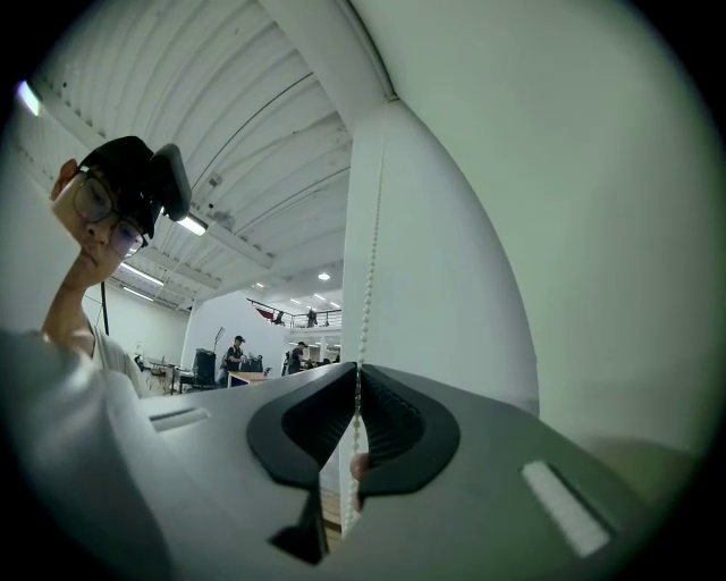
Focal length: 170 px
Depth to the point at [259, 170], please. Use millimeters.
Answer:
1083 mm
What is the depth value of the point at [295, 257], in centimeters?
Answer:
201.3 cm
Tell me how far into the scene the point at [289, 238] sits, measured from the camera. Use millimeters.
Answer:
1856 mm
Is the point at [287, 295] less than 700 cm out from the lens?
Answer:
Yes
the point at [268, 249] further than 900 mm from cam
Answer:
Yes
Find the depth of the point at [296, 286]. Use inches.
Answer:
150.5 in
